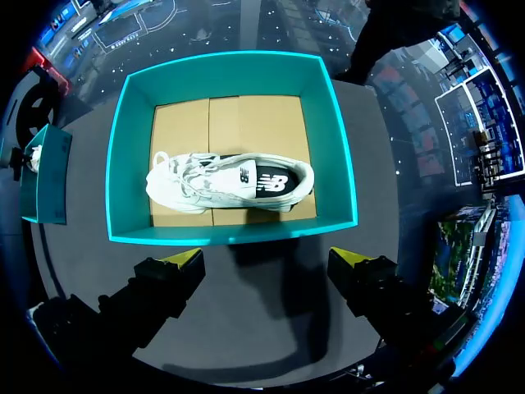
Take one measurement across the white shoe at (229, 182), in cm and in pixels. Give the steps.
True span ≈ 7.4 cm
Opposite edges: (229, 207), (230, 156)
Span in pixels = √((230 - 229)² + (207 - 156)²) = 51 px
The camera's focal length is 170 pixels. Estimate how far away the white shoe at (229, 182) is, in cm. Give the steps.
Distance = focal length × true span / span in pixels = 170 × 7.4 / 51 = 24.7 cm
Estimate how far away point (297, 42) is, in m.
1.14
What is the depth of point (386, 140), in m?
0.41
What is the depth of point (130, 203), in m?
0.24
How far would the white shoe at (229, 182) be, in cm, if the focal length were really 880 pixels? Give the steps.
Distance = focal length × true span / span in pixels = 880 × 7.4 / 51 = 127.7 cm
